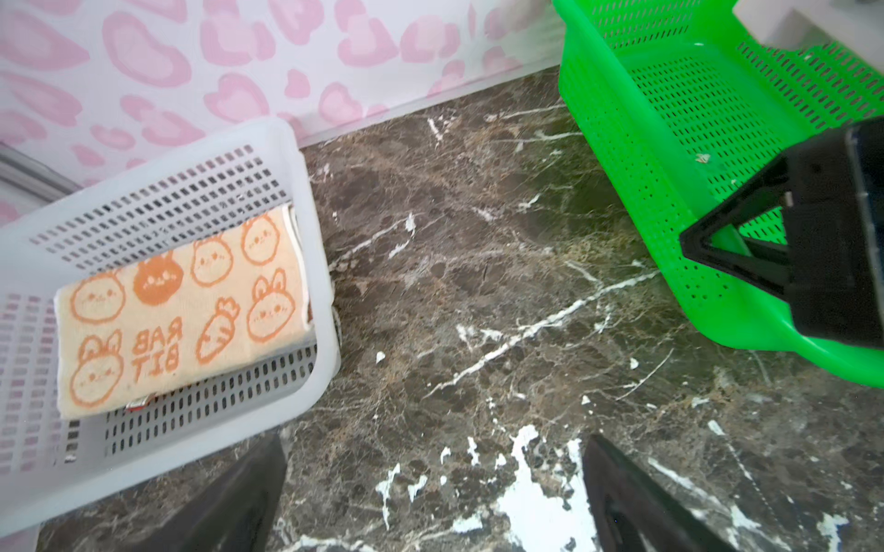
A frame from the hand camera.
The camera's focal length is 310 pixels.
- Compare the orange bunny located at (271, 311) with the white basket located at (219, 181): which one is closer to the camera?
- the orange bunny
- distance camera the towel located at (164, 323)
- about 0.304 m
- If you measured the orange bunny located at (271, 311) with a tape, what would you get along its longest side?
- about 0.065 m
